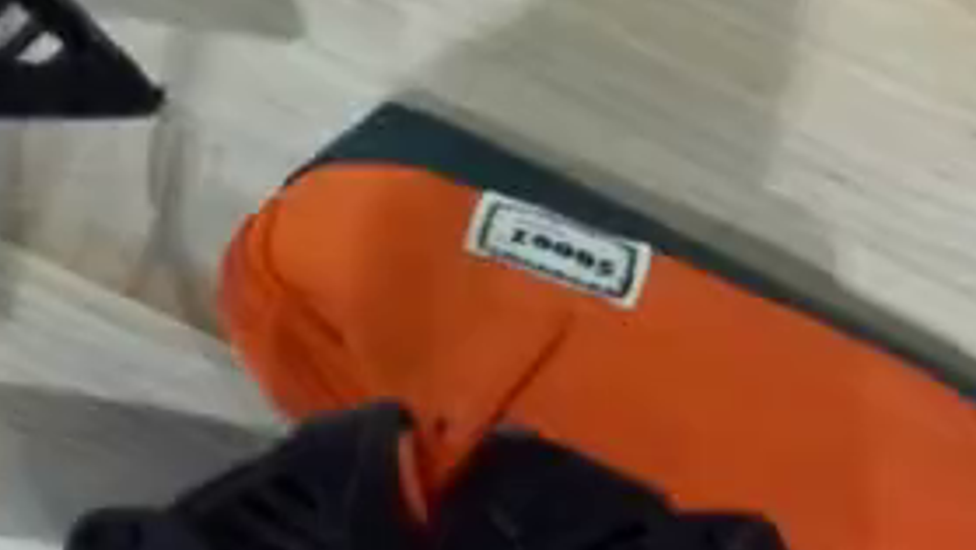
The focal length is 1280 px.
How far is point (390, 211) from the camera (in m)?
0.23
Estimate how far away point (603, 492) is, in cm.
17.4
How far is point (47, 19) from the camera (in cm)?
19.3
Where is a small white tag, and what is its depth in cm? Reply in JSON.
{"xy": [526, 239], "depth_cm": 23.0}
